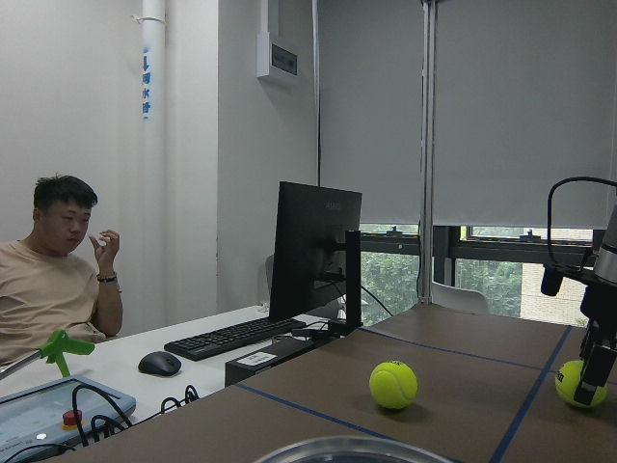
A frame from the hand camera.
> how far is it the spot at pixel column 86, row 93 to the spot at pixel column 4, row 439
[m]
around 2.183 m
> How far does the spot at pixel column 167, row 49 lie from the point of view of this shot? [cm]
around 253.0 cm
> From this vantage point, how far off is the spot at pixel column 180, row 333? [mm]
around 1379 mm
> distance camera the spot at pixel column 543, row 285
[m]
around 0.638 m
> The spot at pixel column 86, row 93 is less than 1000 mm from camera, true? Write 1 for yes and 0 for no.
0
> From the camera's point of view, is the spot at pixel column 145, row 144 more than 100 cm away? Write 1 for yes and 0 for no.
1
